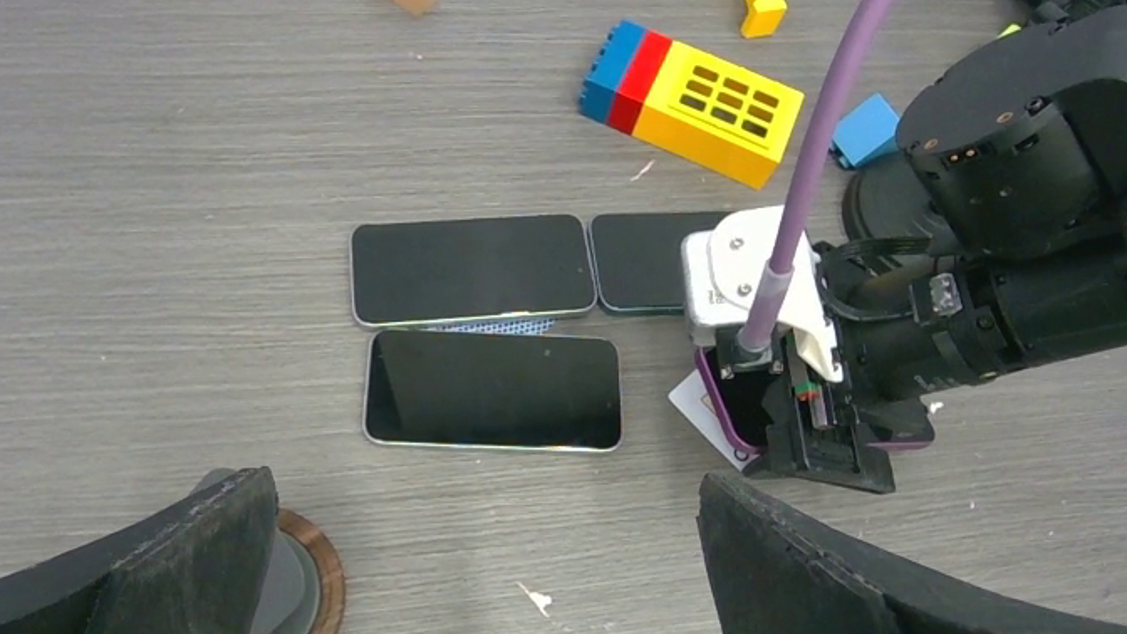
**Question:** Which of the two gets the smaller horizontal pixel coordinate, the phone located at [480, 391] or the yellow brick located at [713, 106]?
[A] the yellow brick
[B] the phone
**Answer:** [B]

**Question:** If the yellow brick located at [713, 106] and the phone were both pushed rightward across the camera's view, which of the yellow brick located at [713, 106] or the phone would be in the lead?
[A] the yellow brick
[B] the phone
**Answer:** [A]

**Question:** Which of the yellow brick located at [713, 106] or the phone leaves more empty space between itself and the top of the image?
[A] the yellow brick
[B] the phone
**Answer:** [B]

